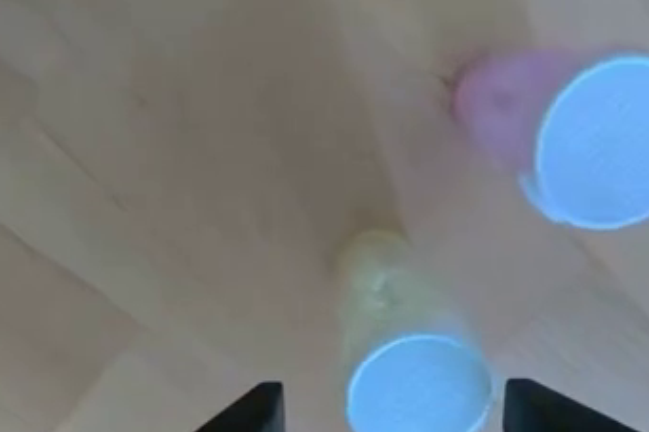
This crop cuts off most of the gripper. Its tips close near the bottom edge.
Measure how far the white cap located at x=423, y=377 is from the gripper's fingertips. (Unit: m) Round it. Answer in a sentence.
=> The gap between the jaw tips and the white cap located at x=423, y=377 is about 0.01 metres.
